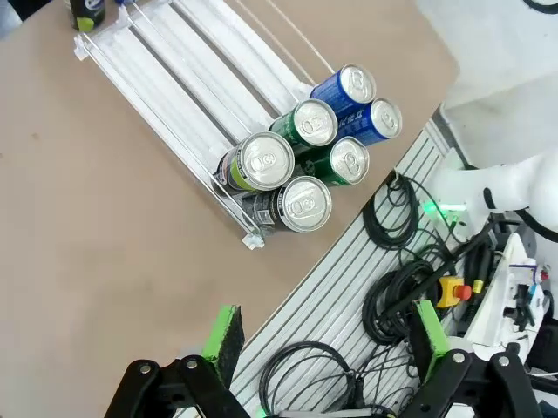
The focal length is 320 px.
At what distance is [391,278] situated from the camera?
699 mm

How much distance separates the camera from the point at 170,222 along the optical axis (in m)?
0.389

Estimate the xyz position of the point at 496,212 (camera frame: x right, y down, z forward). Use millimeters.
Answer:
(530, -1, 638)

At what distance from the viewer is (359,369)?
67.1 cm

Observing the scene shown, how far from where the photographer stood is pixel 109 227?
1.174 ft

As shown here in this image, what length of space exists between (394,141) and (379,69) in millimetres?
145

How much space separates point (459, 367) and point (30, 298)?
44.7 cm

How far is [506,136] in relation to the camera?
151.9cm

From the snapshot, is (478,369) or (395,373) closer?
(478,369)

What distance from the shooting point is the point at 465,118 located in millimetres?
1706

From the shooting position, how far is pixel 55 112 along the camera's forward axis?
0.330 meters

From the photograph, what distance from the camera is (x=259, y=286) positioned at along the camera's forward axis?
43.4cm

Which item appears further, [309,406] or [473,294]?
[473,294]

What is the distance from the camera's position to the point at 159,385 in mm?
90

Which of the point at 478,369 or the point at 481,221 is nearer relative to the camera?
the point at 478,369

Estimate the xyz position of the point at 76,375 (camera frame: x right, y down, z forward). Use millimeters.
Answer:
(-274, 223, 327)

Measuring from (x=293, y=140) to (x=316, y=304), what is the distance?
1.372 ft

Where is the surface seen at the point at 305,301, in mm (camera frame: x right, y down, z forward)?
(57, 182, 627)

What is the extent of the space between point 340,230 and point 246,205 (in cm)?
16.8

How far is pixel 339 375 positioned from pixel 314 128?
576 millimetres

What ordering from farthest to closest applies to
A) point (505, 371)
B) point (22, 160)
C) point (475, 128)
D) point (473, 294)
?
point (475, 128) → point (473, 294) → point (22, 160) → point (505, 371)

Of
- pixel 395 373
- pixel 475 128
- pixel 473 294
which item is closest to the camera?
pixel 395 373

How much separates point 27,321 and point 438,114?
7.196 feet
